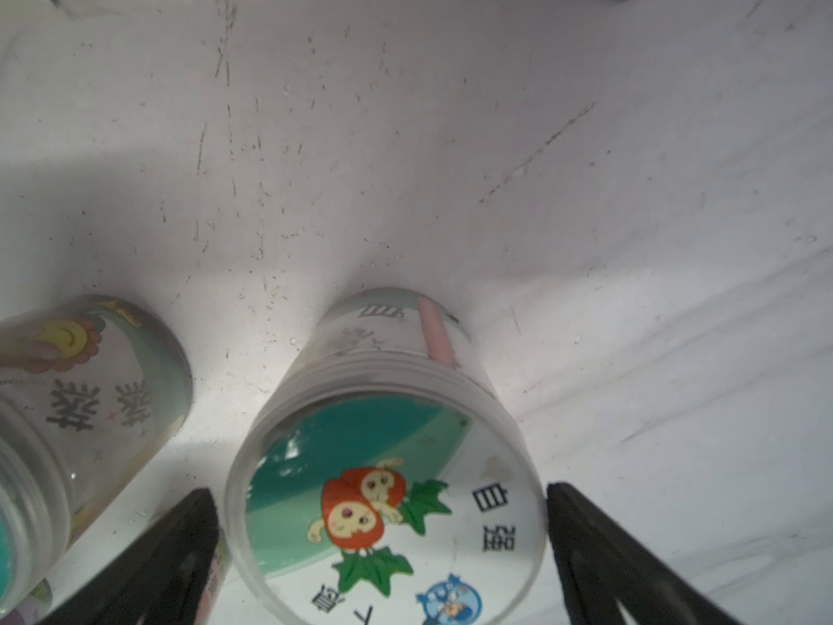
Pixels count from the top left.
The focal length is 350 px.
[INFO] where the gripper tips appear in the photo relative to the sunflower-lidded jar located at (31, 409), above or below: below
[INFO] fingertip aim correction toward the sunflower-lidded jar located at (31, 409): left by 10.6 centimetres and up by 1.4 centimetres
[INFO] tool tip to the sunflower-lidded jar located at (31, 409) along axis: 1.8 centimetres
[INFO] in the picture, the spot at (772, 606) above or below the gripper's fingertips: below
